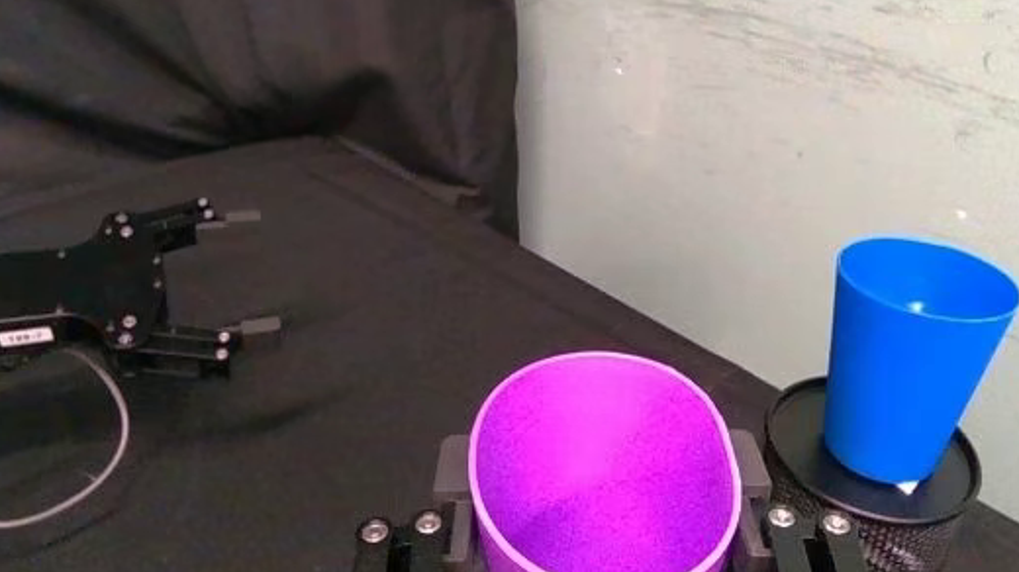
(1) Report the longest visible dimension of the blue cup at (888, 349). Use centimeters. No need to be exact.
Solution: 10 centimetres.
